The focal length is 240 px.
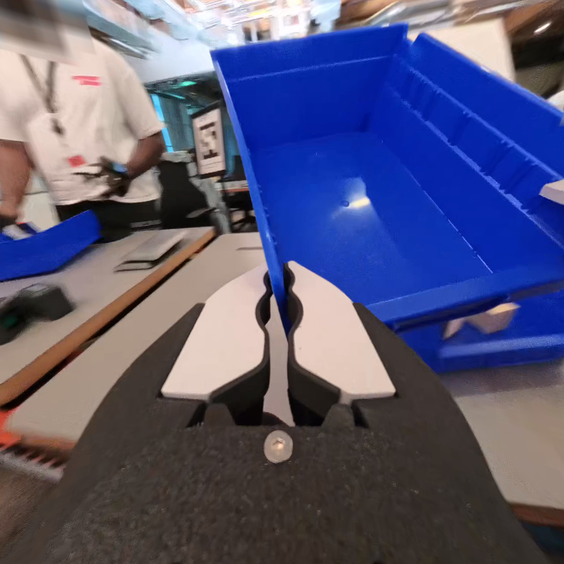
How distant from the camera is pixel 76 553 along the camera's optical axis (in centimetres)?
3.7

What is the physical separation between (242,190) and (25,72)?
1834 millimetres

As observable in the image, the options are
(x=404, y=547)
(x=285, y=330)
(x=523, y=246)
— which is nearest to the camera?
(x=404, y=547)

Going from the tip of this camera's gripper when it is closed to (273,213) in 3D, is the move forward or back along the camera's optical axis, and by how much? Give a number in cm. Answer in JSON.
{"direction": "forward", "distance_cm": 10.7}

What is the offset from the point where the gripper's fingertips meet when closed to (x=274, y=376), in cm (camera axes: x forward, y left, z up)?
(18.4, 0.9, -14.0)

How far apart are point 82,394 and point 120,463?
1.295ft

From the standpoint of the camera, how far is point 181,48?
4.21 m

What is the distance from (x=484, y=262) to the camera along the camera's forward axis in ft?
0.69

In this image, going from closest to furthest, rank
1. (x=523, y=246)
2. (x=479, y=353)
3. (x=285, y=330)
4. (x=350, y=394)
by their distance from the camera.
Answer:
(x=350, y=394)
(x=285, y=330)
(x=523, y=246)
(x=479, y=353)

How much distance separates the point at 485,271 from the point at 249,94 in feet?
0.98

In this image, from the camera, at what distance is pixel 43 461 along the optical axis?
33.84 inches

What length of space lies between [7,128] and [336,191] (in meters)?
1.14

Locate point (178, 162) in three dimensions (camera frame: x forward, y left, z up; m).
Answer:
(1.588, 0.695, 0.801)

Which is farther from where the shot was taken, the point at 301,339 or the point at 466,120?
the point at 466,120

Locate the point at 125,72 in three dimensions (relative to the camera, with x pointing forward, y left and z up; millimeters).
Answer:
(851, 564, 752)

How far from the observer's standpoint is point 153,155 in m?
0.95

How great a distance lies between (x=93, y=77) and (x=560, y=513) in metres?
1.34

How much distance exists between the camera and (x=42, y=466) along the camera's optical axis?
0.84m

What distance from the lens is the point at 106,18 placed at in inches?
124.75

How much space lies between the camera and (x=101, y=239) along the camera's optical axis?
0.91 meters

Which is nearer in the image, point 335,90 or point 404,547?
point 404,547

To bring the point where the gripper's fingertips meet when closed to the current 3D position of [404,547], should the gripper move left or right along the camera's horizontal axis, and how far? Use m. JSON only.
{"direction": "right", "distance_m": 0.020}

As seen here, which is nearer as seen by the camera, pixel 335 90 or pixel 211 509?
pixel 211 509

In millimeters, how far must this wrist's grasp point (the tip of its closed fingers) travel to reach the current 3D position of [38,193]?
4243

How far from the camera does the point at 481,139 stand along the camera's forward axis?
0.644 ft

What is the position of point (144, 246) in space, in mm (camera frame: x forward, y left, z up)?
(712, 413, 107)

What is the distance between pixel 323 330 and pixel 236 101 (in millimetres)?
292
